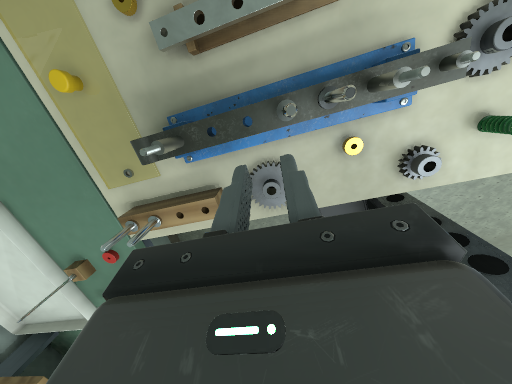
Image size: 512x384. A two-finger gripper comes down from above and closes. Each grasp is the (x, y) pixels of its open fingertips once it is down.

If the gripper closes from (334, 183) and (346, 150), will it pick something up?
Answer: No

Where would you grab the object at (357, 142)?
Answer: [[342, 159], [360, 130]]

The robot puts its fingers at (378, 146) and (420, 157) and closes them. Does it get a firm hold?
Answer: No

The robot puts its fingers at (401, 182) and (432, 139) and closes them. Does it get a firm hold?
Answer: Yes

